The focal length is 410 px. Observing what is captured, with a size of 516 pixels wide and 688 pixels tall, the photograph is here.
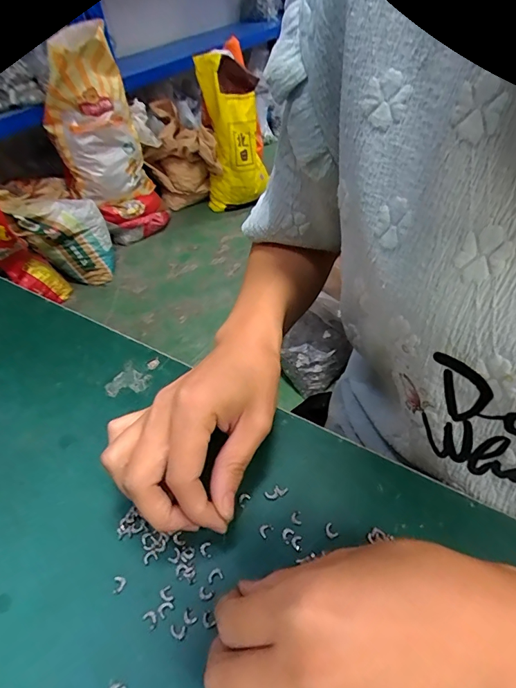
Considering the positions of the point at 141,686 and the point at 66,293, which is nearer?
the point at 141,686

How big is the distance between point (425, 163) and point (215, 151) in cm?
187.1

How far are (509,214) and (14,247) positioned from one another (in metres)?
1.742

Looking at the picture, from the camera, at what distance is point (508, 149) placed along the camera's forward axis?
0.169 metres

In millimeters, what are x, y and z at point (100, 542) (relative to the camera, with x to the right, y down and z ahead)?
(-91, 115, 238)

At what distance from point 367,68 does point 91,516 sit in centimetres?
28.8

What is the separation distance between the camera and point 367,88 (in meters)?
0.200

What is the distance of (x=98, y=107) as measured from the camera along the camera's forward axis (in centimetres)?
147.8

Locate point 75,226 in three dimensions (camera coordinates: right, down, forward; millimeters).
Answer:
(-749, -482, 1687)

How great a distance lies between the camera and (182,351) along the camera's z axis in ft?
4.569

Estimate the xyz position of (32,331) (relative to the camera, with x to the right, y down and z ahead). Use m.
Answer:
(-0.204, -0.011, 0.370)

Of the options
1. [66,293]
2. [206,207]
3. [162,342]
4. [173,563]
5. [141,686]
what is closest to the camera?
[141,686]

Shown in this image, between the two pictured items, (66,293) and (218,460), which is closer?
(218,460)

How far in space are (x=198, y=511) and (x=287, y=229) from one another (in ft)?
0.739

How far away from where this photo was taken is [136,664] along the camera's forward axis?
0.198m

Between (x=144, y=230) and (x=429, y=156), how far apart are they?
1915 mm

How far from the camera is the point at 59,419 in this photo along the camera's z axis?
0.984ft

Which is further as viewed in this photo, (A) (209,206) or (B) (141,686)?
(A) (209,206)

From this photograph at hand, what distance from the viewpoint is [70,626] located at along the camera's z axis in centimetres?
21.0

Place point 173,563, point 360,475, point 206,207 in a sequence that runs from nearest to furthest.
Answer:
1. point 173,563
2. point 360,475
3. point 206,207

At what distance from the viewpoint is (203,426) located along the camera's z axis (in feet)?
0.683

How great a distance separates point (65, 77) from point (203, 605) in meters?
1.656

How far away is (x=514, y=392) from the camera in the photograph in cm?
18.7
